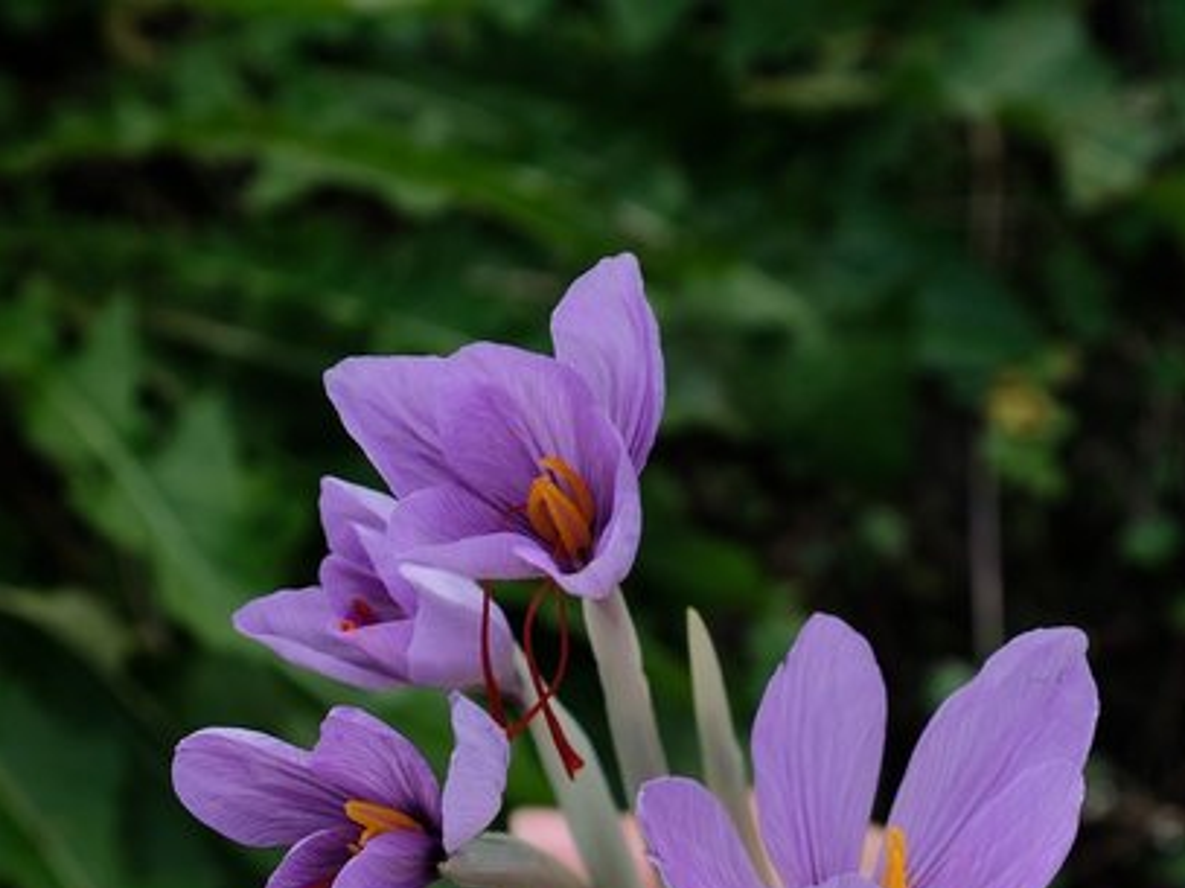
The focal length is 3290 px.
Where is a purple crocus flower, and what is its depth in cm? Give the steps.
Position in the image: (930, 837)
Edges: (662, 877), (1081, 790)
Apparent size = √((1081 - 662)² + (877 - 790)²) = 428 px
True size ≈ 6.0 cm
Depth = focal length · true size / apparent size = 3290 · 6.0 / 428 = 46.1 cm
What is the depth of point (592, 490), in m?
0.463
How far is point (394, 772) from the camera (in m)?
0.456
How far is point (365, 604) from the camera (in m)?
0.474
